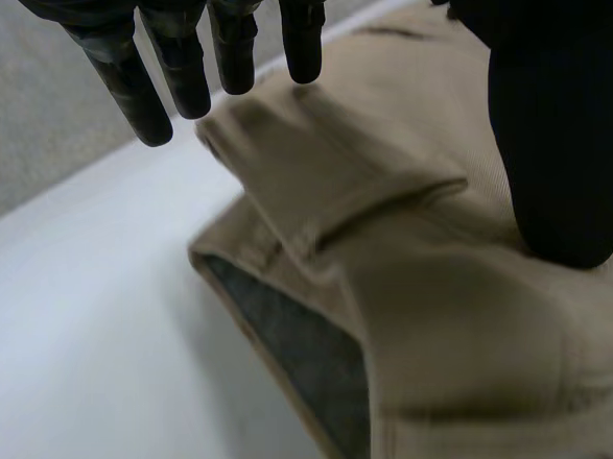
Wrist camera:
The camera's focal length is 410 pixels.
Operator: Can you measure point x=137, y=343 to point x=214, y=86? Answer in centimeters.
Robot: ~40.6 cm
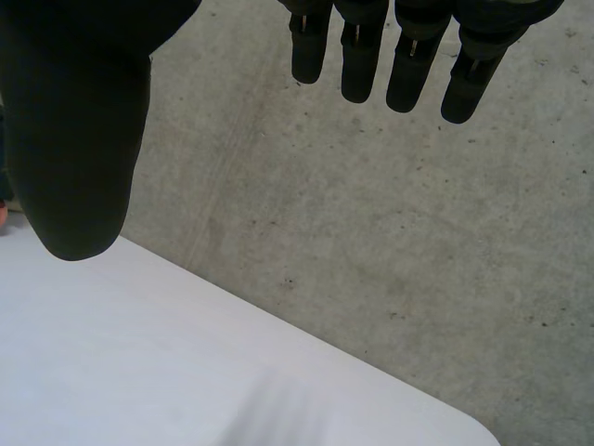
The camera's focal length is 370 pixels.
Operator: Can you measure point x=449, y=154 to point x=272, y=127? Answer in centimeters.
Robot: ~32.3 cm
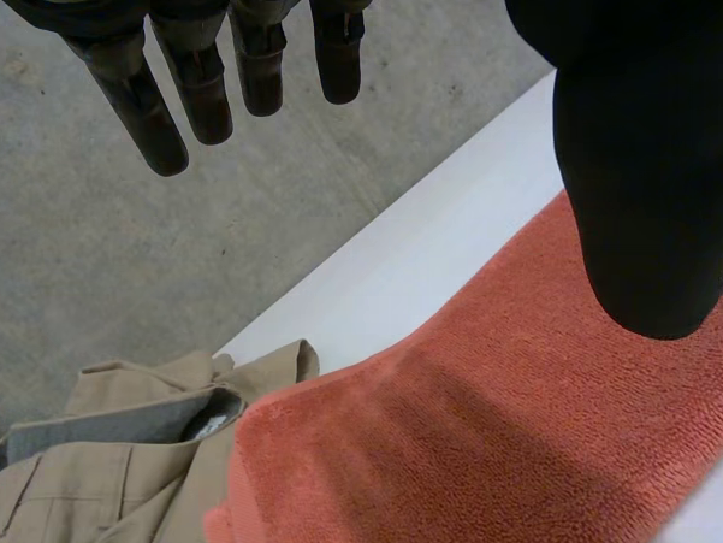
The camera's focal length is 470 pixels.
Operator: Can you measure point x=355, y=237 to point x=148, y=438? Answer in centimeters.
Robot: ~40.9 cm
